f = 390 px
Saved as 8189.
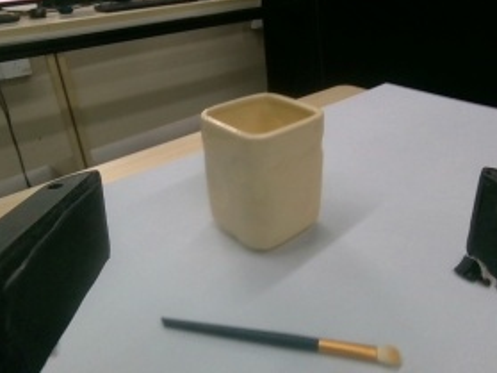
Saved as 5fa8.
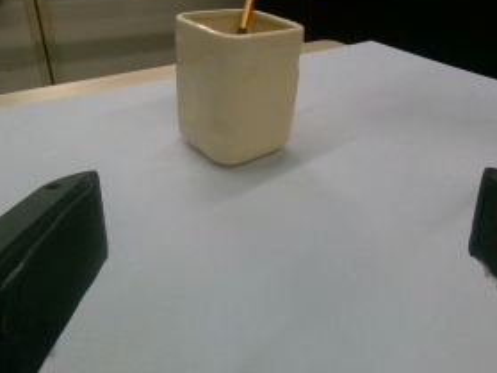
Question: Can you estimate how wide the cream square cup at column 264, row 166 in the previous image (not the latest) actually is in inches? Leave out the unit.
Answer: 3.8

